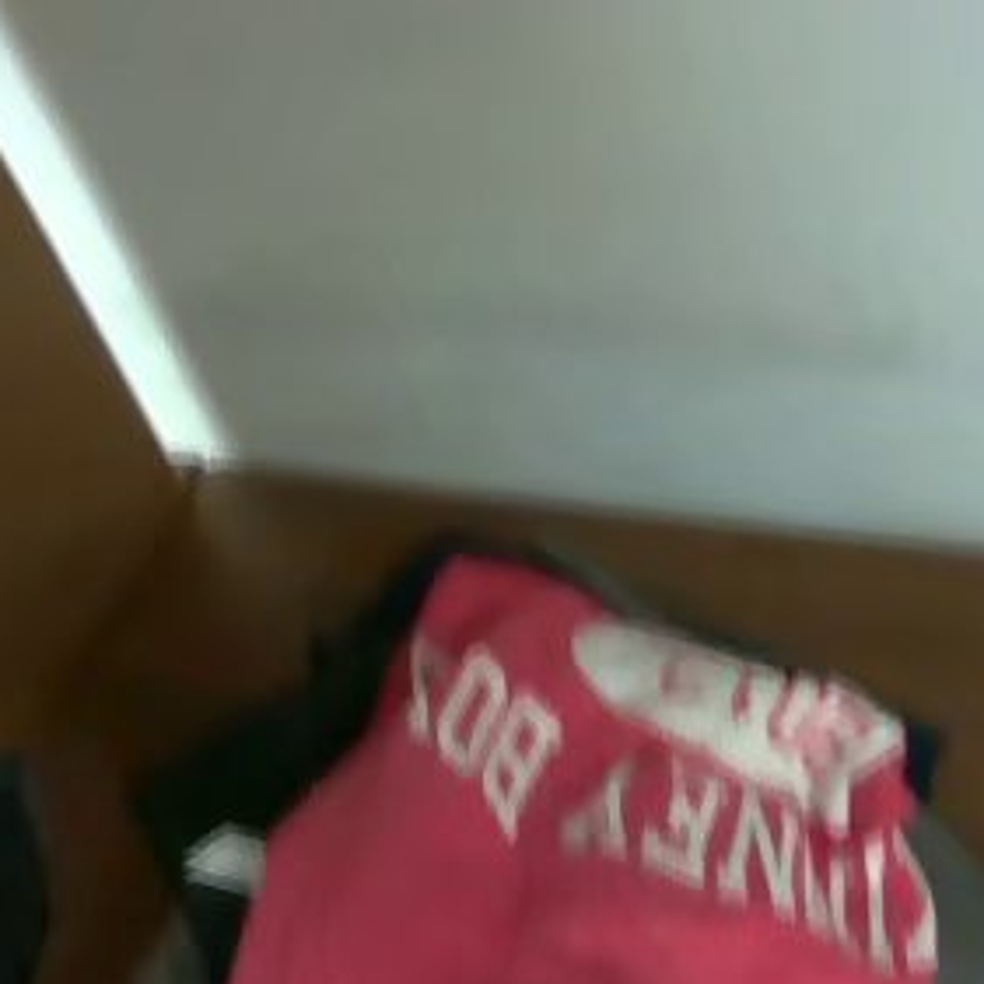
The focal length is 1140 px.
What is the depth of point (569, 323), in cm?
54.8
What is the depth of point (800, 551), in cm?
59.2
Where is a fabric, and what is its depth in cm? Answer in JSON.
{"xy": [597, 852], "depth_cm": 34.9}
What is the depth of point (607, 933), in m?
0.330
